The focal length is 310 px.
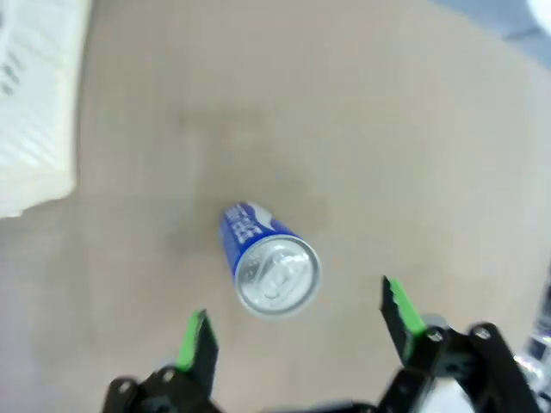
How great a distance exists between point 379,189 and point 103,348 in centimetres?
35.9

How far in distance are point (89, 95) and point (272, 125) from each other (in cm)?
18.1

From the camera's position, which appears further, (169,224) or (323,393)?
(323,393)

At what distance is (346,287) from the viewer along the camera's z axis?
352 millimetres

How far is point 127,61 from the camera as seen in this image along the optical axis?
9.36 inches

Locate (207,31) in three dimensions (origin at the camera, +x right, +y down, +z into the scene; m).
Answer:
(-0.070, -0.181, 0.251)

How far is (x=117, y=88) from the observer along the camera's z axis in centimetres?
24.1

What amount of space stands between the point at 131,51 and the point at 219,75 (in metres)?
0.090

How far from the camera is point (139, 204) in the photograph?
0.272m

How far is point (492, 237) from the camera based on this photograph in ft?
1.349

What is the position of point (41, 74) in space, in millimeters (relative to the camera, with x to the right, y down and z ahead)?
(-233, -144, 212)

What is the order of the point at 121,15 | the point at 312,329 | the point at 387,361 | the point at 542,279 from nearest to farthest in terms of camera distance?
the point at 121,15 → the point at 312,329 → the point at 387,361 → the point at 542,279

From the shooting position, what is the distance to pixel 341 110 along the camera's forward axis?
303 mm

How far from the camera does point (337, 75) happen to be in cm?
29.4

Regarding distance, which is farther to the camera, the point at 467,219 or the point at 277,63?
the point at 467,219

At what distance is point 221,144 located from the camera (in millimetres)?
281

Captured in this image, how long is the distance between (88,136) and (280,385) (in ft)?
1.169

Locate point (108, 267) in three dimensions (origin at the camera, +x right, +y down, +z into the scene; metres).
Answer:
(-0.172, 0.045, 0.275)

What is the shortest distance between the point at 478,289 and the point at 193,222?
44.1cm

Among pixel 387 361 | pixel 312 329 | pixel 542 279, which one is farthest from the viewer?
pixel 542 279

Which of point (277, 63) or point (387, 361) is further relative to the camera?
point (387, 361)

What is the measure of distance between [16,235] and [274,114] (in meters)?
0.296

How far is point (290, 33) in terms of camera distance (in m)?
0.271
